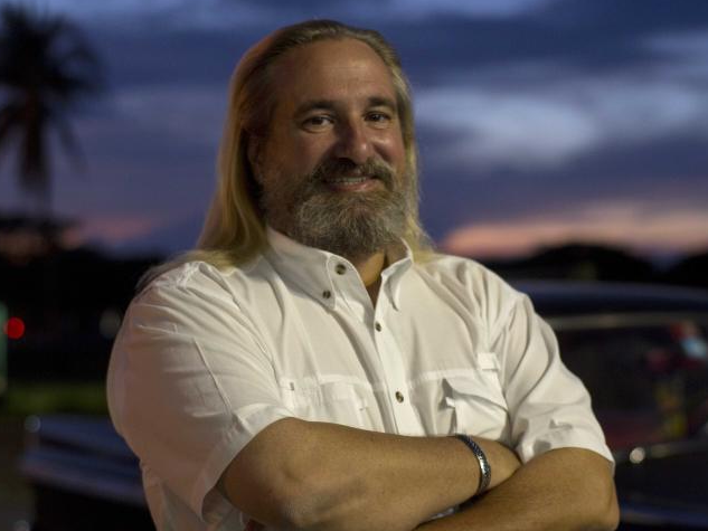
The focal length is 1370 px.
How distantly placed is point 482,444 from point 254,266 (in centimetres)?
55

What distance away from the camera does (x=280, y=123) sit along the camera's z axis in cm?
268

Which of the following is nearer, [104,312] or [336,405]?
[336,405]

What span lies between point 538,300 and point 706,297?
659 mm

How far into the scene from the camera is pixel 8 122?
149ft

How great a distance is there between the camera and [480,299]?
274 centimetres

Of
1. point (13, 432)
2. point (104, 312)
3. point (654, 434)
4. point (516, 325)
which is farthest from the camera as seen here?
point (104, 312)

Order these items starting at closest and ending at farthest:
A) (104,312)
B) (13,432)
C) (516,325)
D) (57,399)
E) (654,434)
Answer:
(516,325), (654,434), (13,432), (57,399), (104,312)

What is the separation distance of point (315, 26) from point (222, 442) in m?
0.88

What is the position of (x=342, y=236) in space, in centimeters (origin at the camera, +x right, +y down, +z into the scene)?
(-2, -6, 262)

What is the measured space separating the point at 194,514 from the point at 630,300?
7.38 ft

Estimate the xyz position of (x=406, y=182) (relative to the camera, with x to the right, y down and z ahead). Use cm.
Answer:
(11, -17, 284)

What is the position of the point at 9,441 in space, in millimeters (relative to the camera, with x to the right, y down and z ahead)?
(-4544, 2317, 18110)

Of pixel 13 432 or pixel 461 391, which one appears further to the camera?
pixel 13 432

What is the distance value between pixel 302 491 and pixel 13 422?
20.0 metres

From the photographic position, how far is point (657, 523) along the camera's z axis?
3.40 metres

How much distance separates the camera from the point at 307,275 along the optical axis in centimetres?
261

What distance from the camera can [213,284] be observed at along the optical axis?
2.54m

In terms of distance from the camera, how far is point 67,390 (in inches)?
1165

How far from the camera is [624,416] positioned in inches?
157

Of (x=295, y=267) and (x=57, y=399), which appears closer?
(x=295, y=267)

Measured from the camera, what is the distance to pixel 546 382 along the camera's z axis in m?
2.68

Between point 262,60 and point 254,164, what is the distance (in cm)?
21
